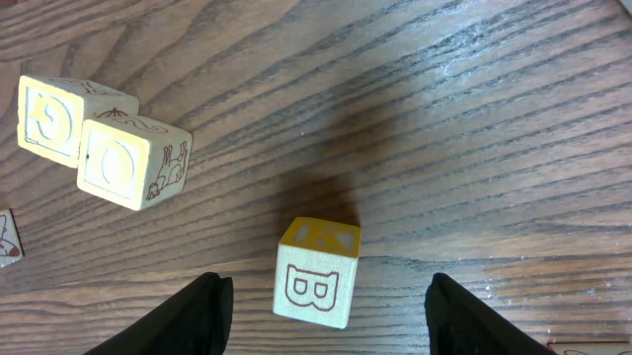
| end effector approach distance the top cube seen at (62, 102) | 0.05 meters |
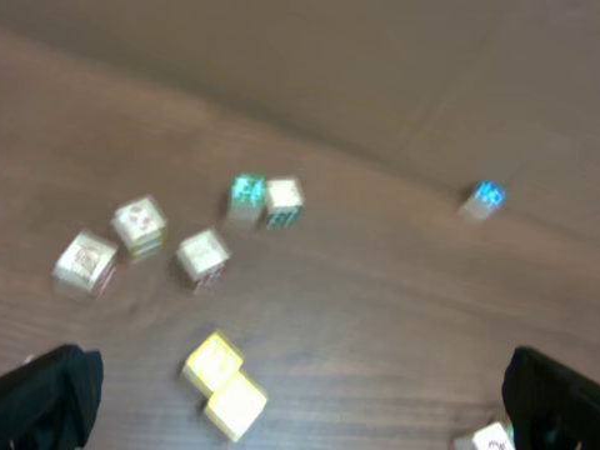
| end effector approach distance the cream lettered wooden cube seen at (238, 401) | 0.12 meters |
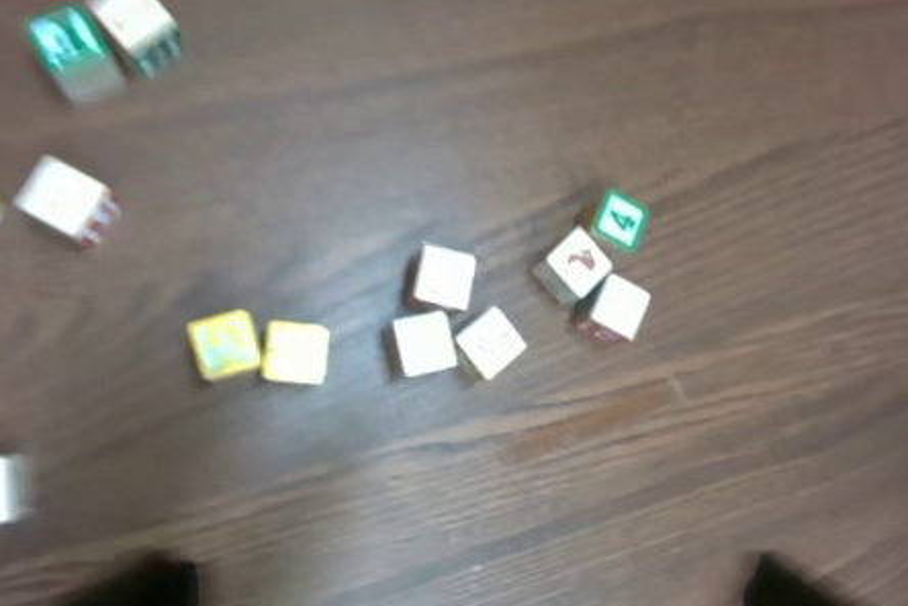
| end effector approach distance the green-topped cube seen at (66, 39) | 0.29 meters |
